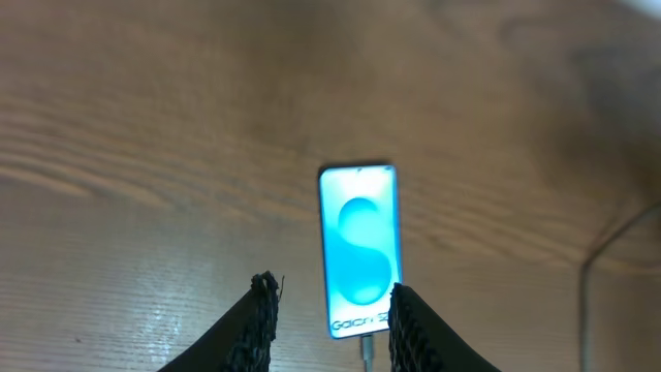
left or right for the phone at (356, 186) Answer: right
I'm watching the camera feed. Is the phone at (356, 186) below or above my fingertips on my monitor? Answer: above
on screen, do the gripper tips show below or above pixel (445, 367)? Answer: above
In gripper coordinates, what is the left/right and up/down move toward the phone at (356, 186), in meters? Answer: 0.022 right and 0.066 down
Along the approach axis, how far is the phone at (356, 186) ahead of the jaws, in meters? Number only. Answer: 0.212
